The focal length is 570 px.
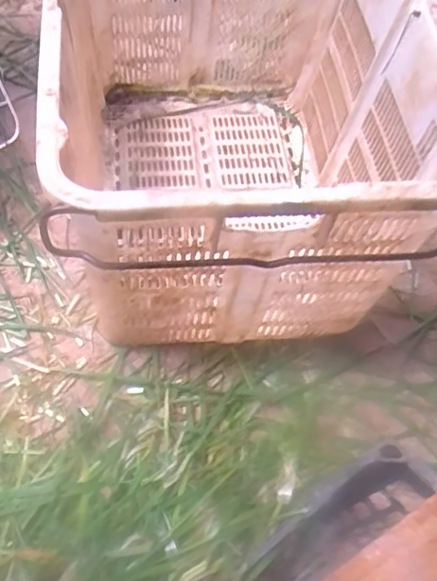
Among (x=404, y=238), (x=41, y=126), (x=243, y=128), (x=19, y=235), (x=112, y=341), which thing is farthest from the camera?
(x=243, y=128)

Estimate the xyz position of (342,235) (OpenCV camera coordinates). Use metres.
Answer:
(0.138, -0.059, 0.677)

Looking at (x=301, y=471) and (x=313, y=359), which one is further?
(x=313, y=359)

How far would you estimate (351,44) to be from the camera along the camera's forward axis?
40.21 inches

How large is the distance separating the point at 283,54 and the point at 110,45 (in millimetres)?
356

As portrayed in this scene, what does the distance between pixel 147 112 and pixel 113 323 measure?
0.56 meters

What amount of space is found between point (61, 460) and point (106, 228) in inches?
13.77

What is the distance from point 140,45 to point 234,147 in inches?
11.12

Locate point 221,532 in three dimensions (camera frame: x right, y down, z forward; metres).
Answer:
(0.004, 0.302, 0.685)

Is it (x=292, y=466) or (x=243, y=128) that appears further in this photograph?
(x=243, y=128)

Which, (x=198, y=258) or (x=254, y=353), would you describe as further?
(x=254, y=353)

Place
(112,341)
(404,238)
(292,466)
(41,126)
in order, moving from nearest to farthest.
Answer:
(41,126) < (404,238) < (292,466) < (112,341)

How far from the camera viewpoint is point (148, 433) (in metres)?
0.79

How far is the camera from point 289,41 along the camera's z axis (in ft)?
4.04

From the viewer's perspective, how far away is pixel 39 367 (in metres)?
0.85

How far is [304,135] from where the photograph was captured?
1.20 m

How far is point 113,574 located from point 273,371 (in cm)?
40.2

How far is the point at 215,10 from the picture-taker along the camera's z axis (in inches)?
45.62

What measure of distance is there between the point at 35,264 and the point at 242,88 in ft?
1.99

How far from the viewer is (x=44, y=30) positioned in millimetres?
695

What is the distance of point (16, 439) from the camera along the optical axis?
0.77 m

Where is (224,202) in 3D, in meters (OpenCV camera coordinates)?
(0.004, -0.084, 0.574)

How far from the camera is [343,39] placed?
41.41 inches
